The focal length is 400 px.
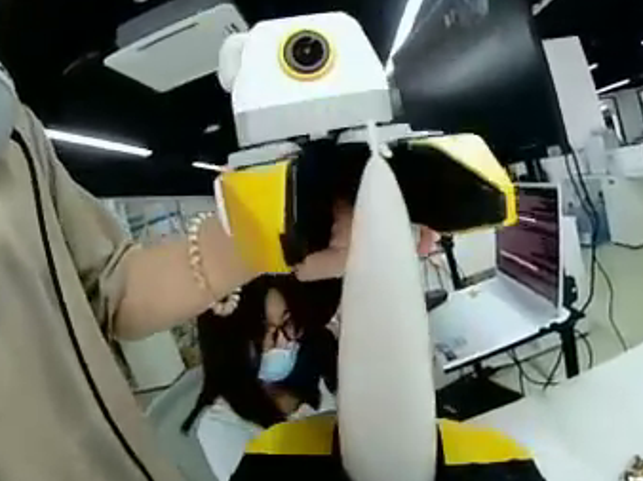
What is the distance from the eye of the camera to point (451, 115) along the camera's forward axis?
2.463 feet

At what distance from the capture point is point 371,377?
79 mm

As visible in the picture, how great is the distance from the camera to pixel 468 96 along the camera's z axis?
2.167 ft

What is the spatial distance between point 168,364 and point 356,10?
3535 millimetres

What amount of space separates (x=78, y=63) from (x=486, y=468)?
3536mm

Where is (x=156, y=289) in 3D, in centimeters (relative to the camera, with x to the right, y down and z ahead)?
(-16.2, 4.7, 36.6)

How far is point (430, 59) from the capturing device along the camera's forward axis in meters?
0.77

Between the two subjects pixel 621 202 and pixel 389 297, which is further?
pixel 621 202

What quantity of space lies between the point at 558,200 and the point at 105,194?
5.78 m

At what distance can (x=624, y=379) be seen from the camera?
1.763 feet

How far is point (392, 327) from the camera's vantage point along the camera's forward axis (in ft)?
0.26

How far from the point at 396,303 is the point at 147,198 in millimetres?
6000

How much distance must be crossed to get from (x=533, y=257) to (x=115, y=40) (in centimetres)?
297.3

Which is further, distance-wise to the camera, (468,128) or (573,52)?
(573,52)

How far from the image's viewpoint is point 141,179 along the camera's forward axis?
17.769ft

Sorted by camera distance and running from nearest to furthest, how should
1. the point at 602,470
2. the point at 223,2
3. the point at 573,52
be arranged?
the point at 602,470 < the point at 223,2 < the point at 573,52

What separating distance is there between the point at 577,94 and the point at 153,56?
4336 mm

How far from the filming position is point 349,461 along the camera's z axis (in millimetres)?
79

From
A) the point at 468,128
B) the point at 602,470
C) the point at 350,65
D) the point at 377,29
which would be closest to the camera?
the point at 350,65

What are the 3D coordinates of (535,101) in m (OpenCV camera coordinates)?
(0.292, -0.198, 0.478)

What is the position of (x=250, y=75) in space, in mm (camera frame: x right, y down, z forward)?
(-36, -78, 178)

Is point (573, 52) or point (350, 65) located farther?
point (573, 52)

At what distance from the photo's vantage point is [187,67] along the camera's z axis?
2.73 m
